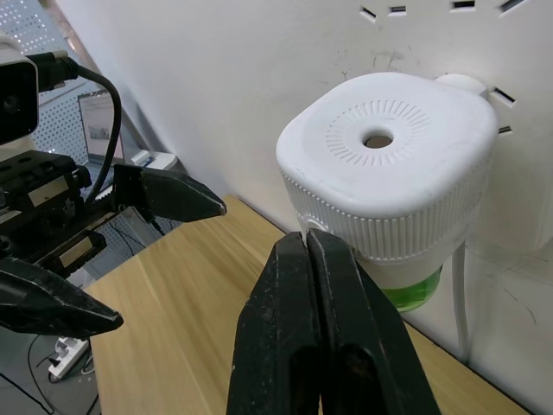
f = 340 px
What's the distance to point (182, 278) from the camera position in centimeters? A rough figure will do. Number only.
49
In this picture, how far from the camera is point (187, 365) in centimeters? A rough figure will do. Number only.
38
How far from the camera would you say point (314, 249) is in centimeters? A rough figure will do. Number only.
8
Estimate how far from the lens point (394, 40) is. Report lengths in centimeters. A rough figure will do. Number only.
14
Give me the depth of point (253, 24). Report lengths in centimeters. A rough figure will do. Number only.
24
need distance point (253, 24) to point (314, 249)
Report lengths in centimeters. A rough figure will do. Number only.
22
